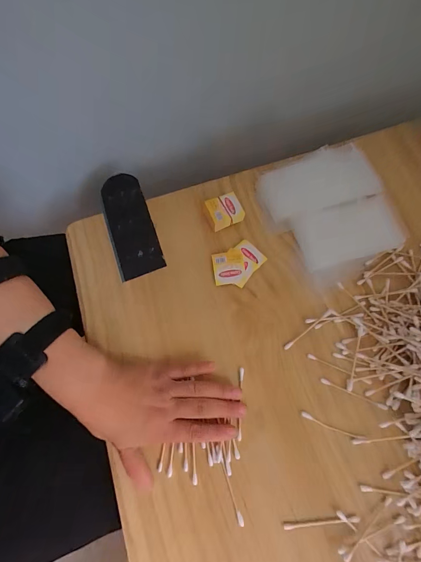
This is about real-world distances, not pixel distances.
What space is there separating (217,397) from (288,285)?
16.1 cm

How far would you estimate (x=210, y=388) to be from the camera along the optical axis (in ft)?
0.969

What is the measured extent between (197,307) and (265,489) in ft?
0.658

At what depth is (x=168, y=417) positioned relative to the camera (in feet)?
0.926

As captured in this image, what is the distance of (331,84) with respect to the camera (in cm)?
35.4

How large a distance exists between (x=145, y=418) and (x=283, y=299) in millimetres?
204

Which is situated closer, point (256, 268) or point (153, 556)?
point (153, 556)

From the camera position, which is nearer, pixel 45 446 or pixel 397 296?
pixel 45 446

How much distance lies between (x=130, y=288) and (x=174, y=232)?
0.096m

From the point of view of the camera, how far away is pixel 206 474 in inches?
11.24

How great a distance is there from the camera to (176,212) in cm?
40.2

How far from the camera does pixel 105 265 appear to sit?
0.368 meters

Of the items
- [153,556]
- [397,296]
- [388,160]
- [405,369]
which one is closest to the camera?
[153,556]

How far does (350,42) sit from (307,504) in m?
0.453

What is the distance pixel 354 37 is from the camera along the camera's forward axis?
0.274 meters

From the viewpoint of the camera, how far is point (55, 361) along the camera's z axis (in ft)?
0.831

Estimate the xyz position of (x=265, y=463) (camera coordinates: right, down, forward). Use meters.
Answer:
(0.056, 0.185, 0.290)

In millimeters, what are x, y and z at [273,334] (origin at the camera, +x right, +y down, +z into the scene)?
(74, 63, 336)

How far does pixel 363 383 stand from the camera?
0.314 meters

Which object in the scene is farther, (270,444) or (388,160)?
(388,160)

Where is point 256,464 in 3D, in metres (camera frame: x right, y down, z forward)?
(0.047, 0.186, 0.290)

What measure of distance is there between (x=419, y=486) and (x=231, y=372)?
8.09 inches

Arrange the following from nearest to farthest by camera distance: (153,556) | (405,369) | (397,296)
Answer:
(153,556) → (405,369) → (397,296)
